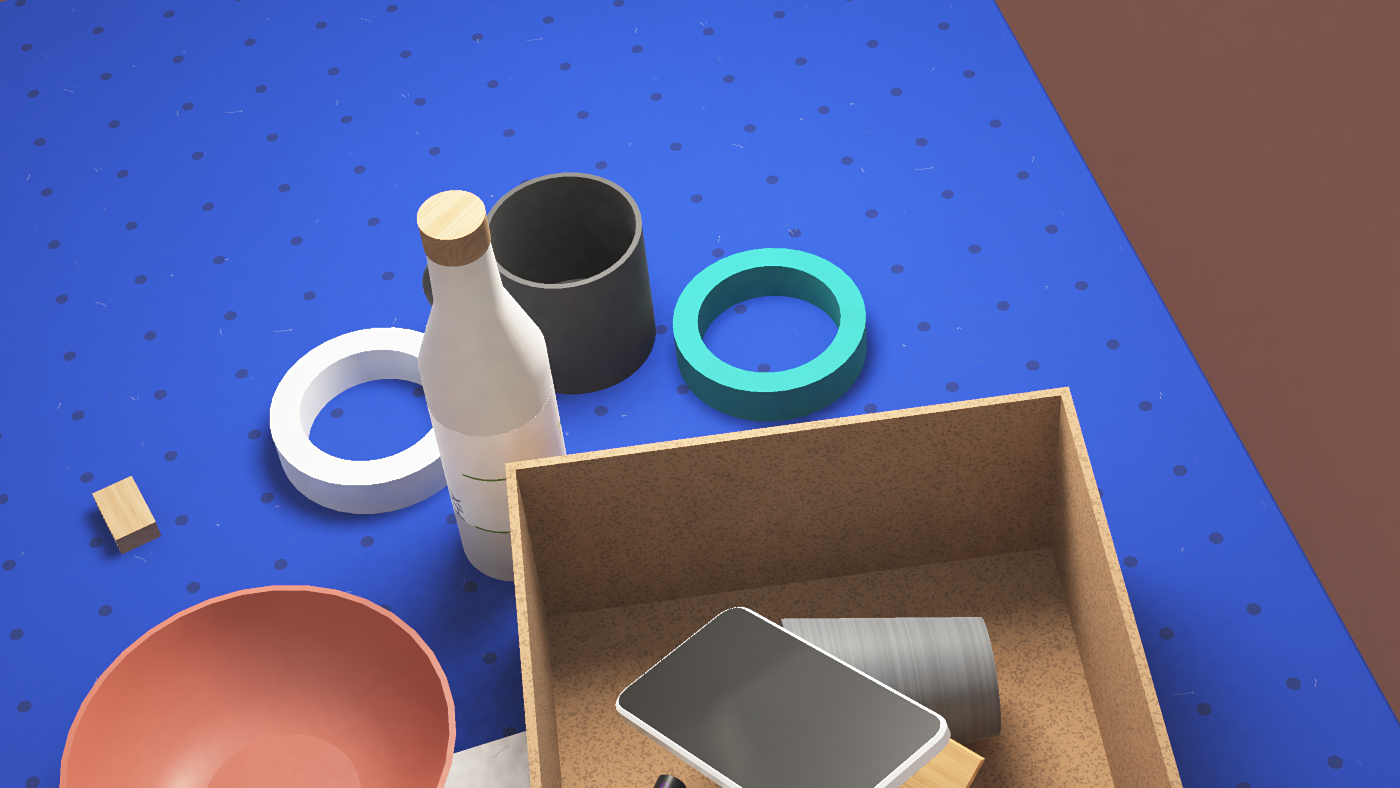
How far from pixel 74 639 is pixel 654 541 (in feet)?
0.983

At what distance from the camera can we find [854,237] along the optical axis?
1.329 meters

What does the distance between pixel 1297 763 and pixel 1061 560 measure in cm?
14.6

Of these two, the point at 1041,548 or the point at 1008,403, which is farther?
the point at 1041,548

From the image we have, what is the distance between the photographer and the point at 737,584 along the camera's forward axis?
117.2cm

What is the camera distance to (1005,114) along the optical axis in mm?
1383

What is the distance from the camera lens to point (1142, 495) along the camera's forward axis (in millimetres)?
1199

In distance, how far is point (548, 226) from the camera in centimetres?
128.4

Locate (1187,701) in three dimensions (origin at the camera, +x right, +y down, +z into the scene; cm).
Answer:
(22.9, 14.4, 112.0)

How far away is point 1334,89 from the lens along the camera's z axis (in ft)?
8.873

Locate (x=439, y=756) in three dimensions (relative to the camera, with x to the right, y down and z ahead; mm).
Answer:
(-118, 165, 1085)

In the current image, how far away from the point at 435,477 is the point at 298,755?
16.8cm

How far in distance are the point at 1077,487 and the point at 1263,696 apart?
0.465ft

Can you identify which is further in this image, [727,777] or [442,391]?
[442,391]

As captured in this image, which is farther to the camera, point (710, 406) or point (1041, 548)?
point (710, 406)

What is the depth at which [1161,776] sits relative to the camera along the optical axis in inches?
38.30

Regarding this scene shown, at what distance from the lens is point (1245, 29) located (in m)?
2.780
